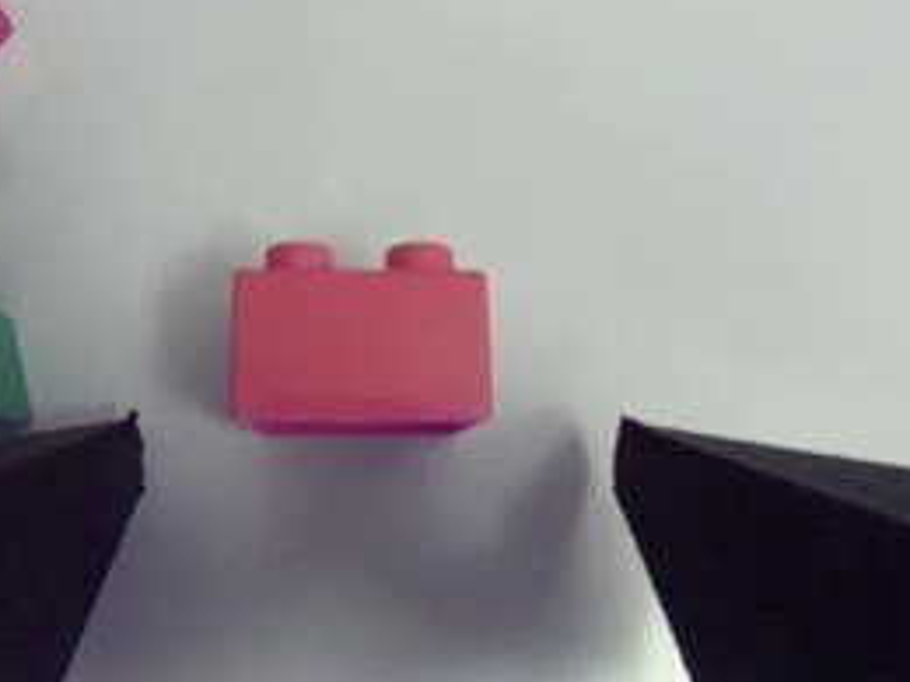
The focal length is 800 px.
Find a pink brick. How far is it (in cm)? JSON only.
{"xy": [362, 344], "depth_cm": 9.5}
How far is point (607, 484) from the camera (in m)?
0.12
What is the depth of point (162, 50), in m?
0.14
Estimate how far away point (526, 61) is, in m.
0.14
